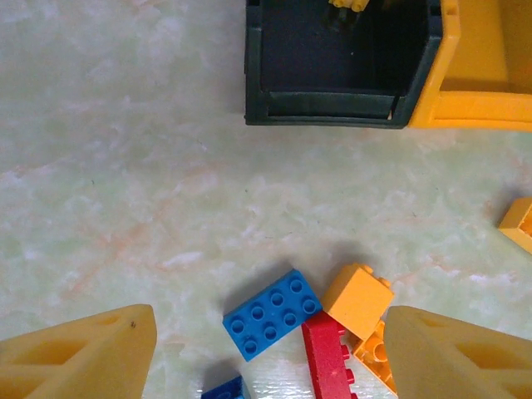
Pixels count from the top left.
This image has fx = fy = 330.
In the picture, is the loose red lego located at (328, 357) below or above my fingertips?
below
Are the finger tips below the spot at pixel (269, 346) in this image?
no
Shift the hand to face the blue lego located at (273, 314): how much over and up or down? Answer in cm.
right by 0 centimeters; down by 11 centimeters
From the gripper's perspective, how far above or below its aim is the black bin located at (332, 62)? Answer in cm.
up by 4 centimeters
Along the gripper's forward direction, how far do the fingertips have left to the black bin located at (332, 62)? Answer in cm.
22 centimeters
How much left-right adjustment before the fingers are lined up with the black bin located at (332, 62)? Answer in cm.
right by 5 centimeters
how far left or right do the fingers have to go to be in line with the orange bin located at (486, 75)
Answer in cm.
right by 19 centimeters
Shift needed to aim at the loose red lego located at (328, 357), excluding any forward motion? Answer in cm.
right by 4 centimeters; down by 12 centimeters
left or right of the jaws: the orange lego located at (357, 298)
right
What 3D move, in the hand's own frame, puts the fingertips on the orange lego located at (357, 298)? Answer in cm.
right by 6 centimeters; down by 9 centimeters; forward by 9 centimeters
